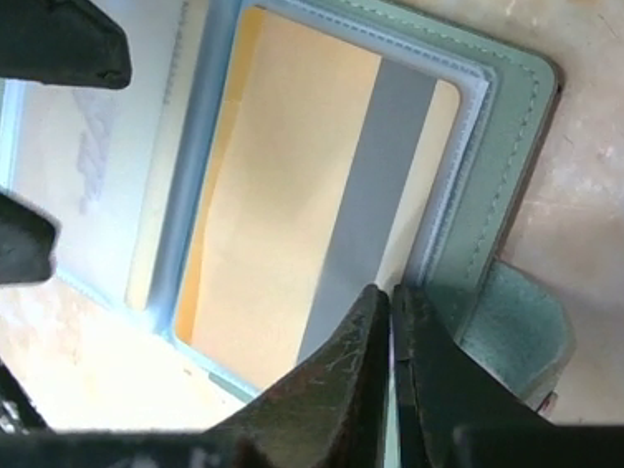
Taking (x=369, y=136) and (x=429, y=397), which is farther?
(x=369, y=136)

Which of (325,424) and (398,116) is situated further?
(398,116)

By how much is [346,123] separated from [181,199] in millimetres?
55

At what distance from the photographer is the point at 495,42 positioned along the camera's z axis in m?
0.132

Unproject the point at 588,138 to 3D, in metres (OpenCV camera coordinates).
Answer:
(0.051, -0.018, 0.127)

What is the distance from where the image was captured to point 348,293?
162 millimetres

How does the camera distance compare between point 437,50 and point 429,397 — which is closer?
point 429,397

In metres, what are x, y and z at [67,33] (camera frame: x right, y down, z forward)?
(-0.047, -0.039, 0.146)

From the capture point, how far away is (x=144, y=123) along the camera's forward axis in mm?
189

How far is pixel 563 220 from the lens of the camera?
0.133m

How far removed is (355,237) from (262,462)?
0.118 metres

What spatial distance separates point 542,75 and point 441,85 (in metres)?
0.020

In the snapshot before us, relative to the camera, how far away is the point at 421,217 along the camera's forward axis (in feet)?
0.480

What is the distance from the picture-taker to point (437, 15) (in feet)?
0.461

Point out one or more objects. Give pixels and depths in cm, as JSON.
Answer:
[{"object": "card holder", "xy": [508, 171], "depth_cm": 13.4}, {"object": "gold card", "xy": [283, 186], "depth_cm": 16.6}]

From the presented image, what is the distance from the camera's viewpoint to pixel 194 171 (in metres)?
0.182

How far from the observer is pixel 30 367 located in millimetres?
247

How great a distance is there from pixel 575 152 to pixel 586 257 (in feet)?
0.066
